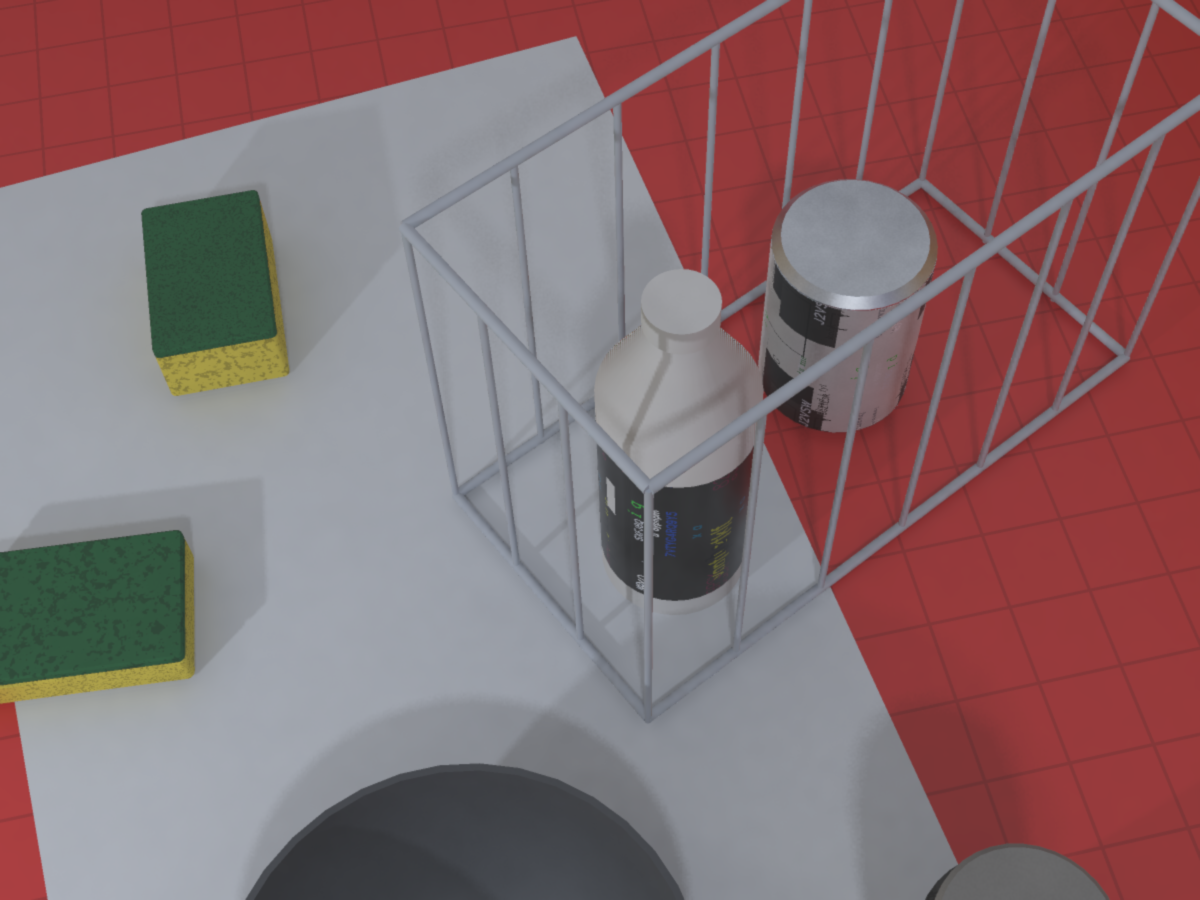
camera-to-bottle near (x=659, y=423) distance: 26 inches
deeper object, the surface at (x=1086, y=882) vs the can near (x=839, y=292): the can near (x=839, y=292)
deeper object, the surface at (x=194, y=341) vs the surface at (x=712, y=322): the surface at (x=194, y=341)
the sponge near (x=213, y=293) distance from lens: 32 inches
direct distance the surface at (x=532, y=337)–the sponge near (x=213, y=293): 7 inches
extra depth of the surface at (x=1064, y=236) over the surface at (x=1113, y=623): 5 inches
